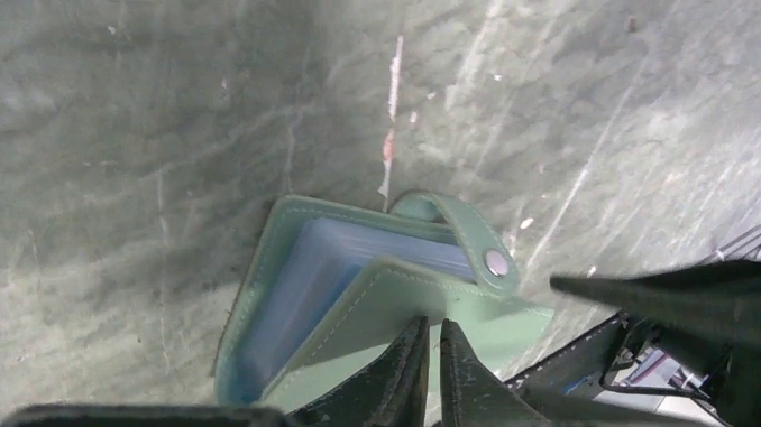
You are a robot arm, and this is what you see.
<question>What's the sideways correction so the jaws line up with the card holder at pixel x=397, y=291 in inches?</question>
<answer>0.4 in to the left</answer>
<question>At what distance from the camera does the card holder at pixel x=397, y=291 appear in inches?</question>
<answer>5.3 in</answer>
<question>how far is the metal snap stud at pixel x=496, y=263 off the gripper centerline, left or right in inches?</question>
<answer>0.8 in to the right</answer>
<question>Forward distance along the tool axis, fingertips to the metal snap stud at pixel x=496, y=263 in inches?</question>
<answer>0.8 in</answer>
